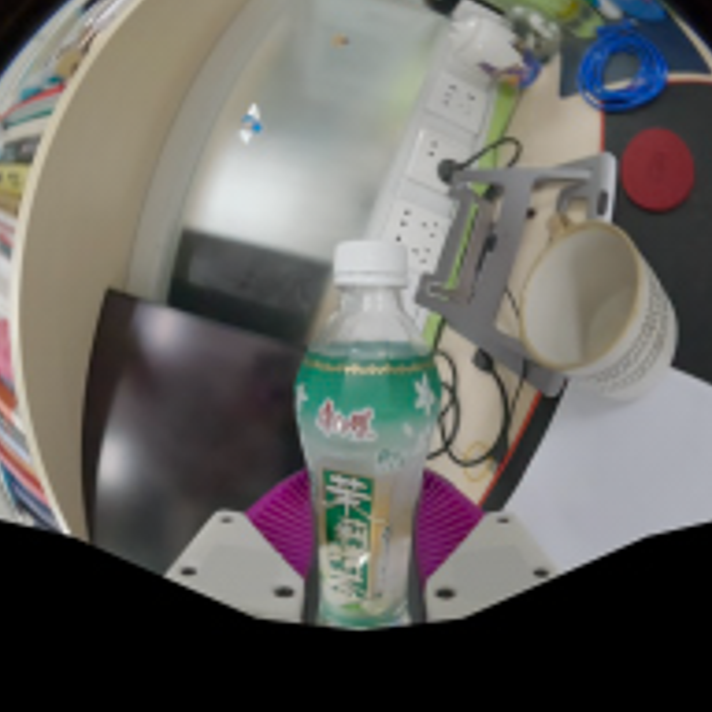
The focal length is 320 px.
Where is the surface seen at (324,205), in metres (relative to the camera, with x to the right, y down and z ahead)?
(-0.044, -0.203, 0.406)

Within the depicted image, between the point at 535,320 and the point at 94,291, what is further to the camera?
the point at 94,291

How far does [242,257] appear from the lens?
410 mm

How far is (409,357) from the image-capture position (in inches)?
3.95

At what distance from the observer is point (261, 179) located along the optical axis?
0.38 meters

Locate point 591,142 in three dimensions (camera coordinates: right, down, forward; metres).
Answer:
(0.241, -0.212, 0.204)

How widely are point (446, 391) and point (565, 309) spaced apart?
0.24 m

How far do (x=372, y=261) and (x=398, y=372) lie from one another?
3.7 cm

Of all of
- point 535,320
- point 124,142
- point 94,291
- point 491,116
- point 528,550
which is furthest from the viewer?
point 491,116

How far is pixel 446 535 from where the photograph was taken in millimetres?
93

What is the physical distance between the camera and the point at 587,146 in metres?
0.21

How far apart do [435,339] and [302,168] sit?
0.30 m

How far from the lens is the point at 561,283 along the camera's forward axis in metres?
0.17

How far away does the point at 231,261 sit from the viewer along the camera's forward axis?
1.340 feet

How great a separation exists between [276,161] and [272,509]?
421mm

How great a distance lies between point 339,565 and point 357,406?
0.07 metres

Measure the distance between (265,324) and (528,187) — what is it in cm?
37.5

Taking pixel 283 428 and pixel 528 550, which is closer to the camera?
pixel 528 550

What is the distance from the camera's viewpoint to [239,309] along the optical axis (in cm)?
43.2

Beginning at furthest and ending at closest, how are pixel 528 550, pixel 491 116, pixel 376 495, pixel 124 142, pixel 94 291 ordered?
1. pixel 491 116
2. pixel 94 291
3. pixel 124 142
4. pixel 376 495
5. pixel 528 550

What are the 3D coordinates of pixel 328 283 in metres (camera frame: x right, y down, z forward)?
(-0.039, -0.100, 0.444)

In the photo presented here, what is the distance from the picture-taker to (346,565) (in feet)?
0.37
